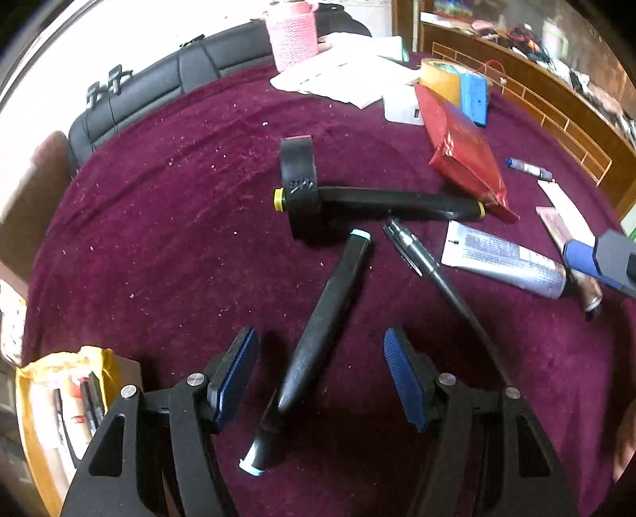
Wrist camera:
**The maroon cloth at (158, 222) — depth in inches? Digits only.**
7.1

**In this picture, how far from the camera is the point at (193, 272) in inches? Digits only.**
6.0

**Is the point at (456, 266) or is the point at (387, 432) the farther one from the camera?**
point at (456, 266)

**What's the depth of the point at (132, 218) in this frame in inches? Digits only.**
7.5

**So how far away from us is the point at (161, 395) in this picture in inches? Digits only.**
2.6

